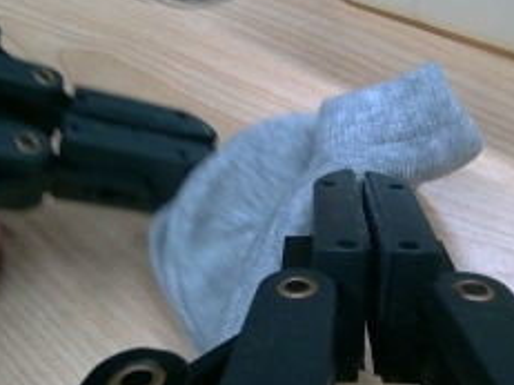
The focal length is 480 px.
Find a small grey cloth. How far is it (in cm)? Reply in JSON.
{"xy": [394, 130], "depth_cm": 9.6}
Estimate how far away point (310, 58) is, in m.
0.19
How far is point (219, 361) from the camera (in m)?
0.06
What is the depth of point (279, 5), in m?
0.21
